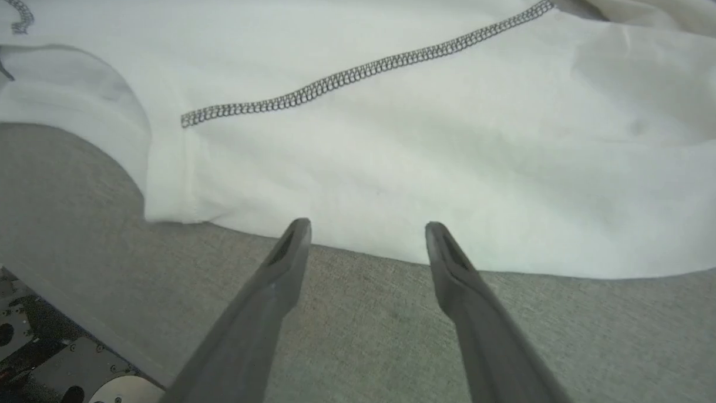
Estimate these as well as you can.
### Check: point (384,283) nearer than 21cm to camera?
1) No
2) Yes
2

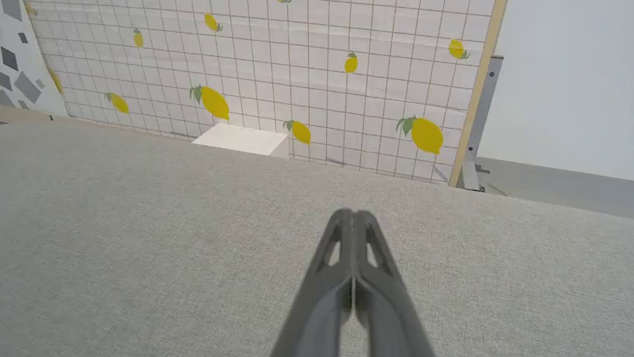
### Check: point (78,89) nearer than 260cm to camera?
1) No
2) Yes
2

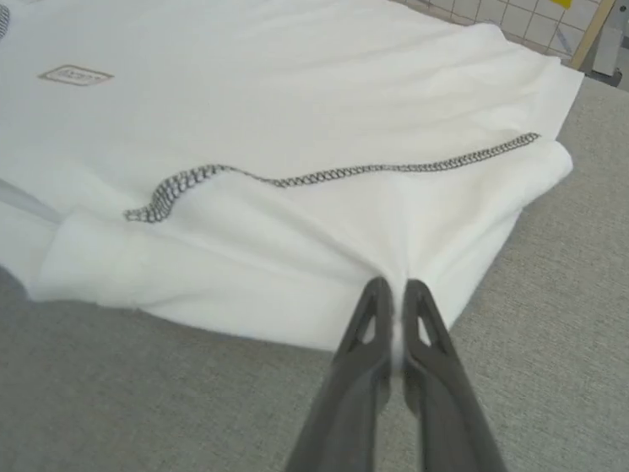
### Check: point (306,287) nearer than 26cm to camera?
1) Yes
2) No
1

